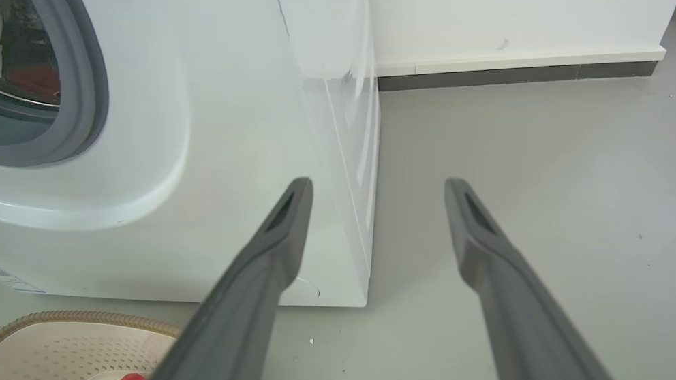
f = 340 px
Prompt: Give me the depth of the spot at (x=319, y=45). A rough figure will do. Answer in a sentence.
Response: From where the picture was taken, the spot at (x=319, y=45) is about 25 cm away.

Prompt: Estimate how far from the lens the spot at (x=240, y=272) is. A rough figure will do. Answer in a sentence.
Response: The spot at (x=240, y=272) is at a depth of 8 cm.

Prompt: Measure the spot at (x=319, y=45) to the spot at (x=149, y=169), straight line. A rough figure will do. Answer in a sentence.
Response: The spot at (x=319, y=45) and the spot at (x=149, y=169) are 20 cm apart.

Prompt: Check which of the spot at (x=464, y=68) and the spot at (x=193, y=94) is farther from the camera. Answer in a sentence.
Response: Depth comparison of the spot at (x=464, y=68) and the spot at (x=193, y=94): the farther is the spot at (x=464, y=68).

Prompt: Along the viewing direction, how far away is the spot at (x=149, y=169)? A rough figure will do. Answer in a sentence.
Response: Looking through the camera, the spot at (x=149, y=169) is about 33 cm away.

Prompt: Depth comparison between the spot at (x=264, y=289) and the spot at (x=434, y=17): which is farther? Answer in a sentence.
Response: Comparing the spot at (x=434, y=17) and the spot at (x=264, y=289), the more distant object is the spot at (x=434, y=17).

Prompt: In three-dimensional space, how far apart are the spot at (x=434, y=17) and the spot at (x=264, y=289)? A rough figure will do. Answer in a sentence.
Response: As the crow flies, the spot at (x=434, y=17) to the spot at (x=264, y=289) is 79 cm.

